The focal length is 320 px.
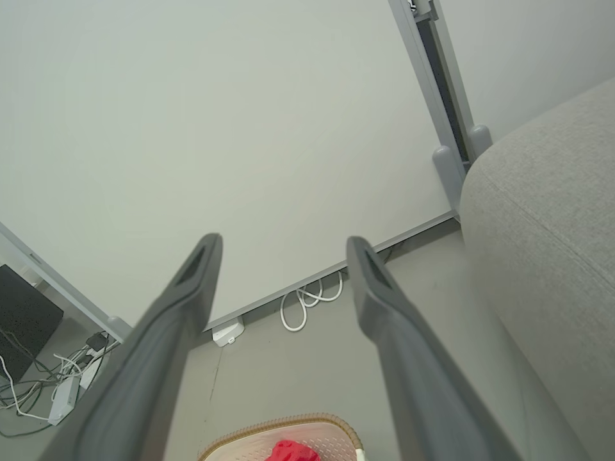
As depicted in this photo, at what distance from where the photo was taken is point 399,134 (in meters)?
0.652

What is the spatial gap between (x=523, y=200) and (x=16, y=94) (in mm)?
844

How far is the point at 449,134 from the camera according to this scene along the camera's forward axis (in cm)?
66.6

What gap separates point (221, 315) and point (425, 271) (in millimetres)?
558

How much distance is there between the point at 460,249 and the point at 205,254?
78.8cm

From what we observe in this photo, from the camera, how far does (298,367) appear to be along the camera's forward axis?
72.6 centimetres

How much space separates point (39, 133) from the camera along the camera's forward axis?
58.9 cm

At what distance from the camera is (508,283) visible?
34.6 cm

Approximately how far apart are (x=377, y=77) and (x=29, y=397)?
1.823m

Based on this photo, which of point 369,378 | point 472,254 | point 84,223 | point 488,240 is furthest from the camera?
point 84,223

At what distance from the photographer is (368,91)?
0.602m

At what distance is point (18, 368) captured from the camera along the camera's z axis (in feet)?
4.740

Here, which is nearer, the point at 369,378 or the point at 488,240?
the point at 488,240

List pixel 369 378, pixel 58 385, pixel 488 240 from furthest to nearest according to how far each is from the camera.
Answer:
pixel 58 385, pixel 369 378, pixel 488 240

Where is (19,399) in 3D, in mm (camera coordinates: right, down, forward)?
(-1303, 768, 1277)

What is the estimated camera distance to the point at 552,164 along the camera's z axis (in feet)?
1.038

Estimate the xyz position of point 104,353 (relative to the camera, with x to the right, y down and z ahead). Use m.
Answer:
(-0.801, 0.488, 1.168)

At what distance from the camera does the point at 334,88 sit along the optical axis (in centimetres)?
59.4

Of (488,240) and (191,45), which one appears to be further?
(191,45)

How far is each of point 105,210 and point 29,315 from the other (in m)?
1.560

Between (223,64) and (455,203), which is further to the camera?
(455,203)

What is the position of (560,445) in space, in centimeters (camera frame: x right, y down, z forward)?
(34.0, 28.8, 41.9)

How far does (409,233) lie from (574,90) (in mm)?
437
